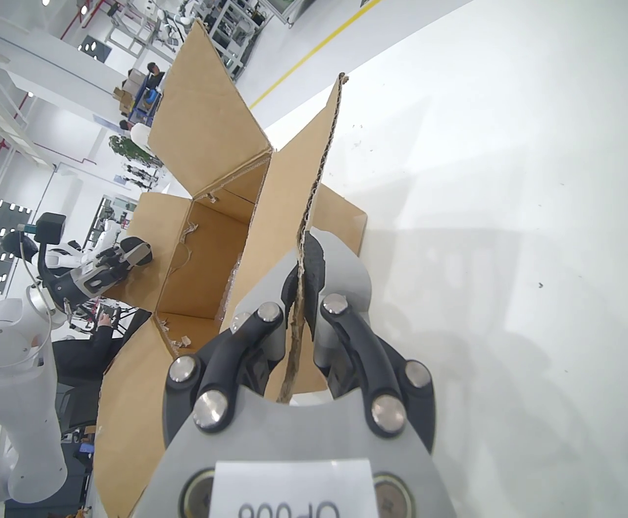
how far away is point (209, 156) from the camera in this shot
(in cm)
31.8
Find the distance between point (86, 19) and the camera. (in cm)
433.9
Give me the range from the camera to point (188, 361). (in cm)
6.9
